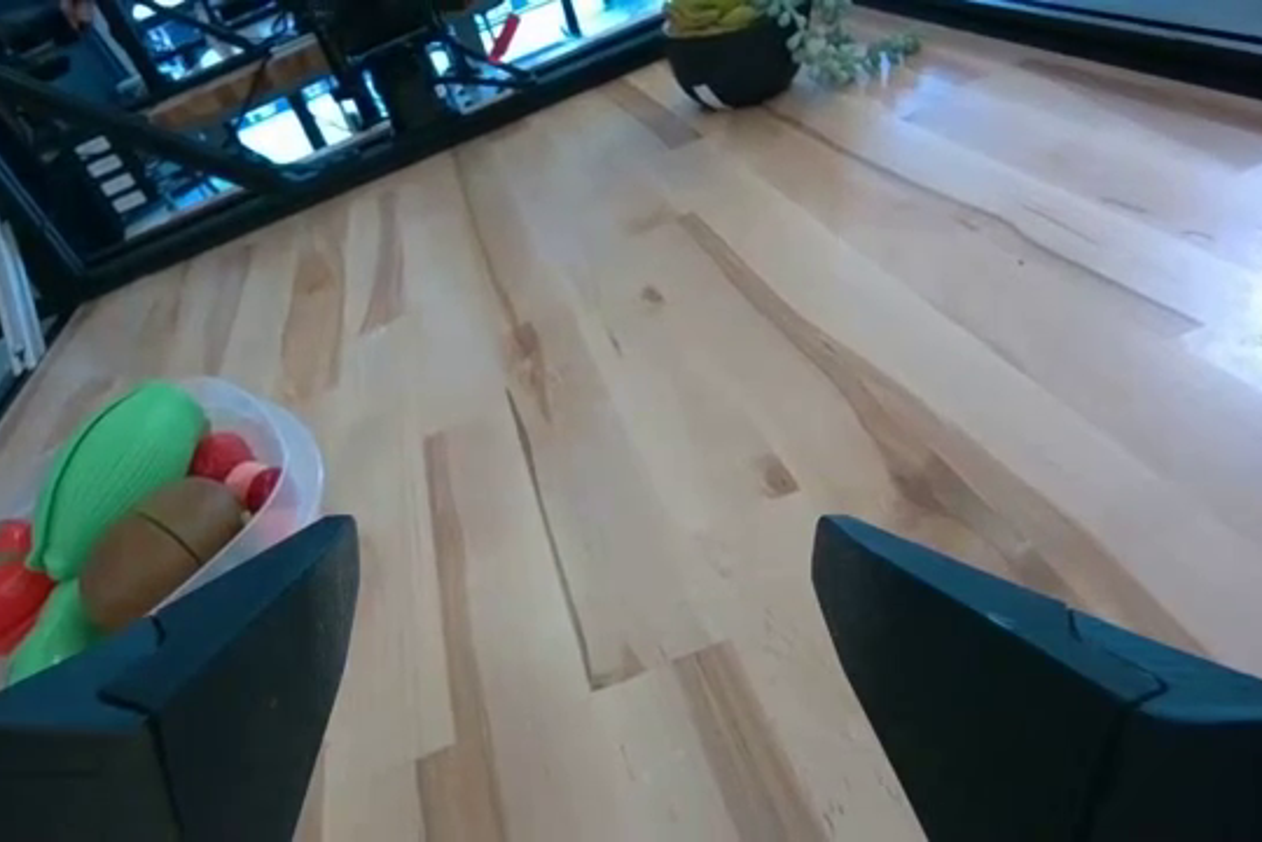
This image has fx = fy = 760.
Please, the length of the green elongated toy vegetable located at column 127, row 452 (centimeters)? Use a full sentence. The longest visible dimension of the green elongated toy vegetable located at column 127, row 452 is 8.3 cm.
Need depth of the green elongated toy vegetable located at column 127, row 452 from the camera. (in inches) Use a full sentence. From the lens, the green elongated toy vegetable located at column 127, row 452 is about 12.0 in away.
